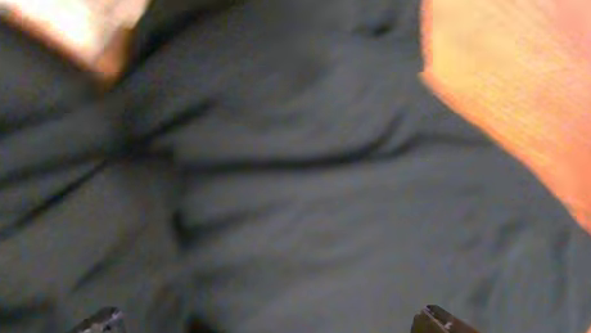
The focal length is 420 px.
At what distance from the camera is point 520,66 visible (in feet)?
1.297

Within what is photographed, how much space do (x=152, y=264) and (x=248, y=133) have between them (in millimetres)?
106

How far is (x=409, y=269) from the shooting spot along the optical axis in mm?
348

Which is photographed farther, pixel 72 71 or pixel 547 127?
pixel 547 127

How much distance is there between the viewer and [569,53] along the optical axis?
42.4cm

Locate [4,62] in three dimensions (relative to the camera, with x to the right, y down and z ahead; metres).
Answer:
(-0.161, -0.058, 0.222)

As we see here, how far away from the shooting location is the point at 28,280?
22.9cm

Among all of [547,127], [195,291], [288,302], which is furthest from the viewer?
[547,127]

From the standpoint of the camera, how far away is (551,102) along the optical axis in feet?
1.363

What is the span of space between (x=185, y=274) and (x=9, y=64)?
160 millimetres

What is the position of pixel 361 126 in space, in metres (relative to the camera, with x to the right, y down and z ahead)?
(0.050, -0.030, 0.324)

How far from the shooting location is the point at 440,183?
0.360m

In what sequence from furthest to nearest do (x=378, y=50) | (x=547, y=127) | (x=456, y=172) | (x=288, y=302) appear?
(x=547, y=127)
(x=456, y=172)
(x=378, y=50)
(x=288, y=302)

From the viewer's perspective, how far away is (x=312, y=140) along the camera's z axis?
12.04 inches

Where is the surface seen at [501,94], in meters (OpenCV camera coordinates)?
(0.184, -0.064, 0.386)

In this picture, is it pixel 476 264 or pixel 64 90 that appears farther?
pixel 476 264

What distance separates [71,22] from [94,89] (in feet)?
0.133

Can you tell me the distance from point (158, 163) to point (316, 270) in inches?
5.47

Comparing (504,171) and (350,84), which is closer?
(350,84)

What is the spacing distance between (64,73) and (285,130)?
5.63 inches

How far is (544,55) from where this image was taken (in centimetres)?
40.8

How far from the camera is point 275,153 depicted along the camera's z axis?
293mm

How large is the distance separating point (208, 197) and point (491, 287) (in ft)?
0.920
